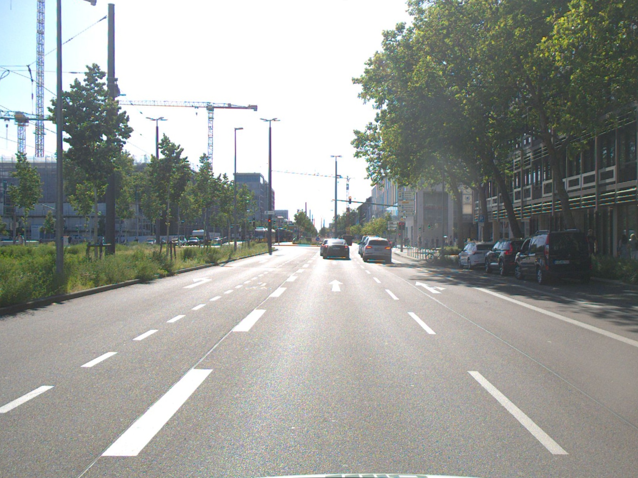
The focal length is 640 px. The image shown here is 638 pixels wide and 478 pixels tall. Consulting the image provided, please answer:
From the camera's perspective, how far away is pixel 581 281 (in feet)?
72.2

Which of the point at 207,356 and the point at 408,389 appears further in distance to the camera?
the point at 207,356

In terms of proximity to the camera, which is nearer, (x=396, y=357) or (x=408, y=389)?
(x=408, y=389)

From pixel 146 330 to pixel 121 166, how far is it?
11.7 metres

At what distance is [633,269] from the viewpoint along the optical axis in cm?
2179

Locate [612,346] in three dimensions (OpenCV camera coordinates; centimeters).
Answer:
(423, 148, 916)

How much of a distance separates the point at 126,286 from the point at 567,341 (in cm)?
1232

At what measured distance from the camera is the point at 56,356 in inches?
310

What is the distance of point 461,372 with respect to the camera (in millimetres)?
7190

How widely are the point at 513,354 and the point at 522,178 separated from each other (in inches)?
1871

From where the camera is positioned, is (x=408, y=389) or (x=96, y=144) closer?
(x=408, y=389)

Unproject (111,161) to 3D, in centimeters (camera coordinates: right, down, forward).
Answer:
(-656, -233, 2062)

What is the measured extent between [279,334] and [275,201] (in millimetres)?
65521

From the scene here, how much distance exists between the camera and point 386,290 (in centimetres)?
1817

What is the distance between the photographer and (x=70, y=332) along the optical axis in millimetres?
9759

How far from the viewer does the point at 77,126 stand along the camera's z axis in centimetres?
1981

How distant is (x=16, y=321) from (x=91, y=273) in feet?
22.2

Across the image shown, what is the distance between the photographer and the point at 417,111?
105ft

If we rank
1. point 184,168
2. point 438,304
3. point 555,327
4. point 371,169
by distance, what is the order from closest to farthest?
point 555,327 < point 438,304 < point 184,168 < point 371,169

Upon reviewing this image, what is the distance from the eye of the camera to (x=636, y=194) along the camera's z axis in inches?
1316

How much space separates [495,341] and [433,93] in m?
22.8

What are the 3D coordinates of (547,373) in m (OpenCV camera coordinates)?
(2.59, 1.45, 7.24)

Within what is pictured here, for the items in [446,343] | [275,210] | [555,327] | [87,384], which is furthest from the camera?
[275,210]
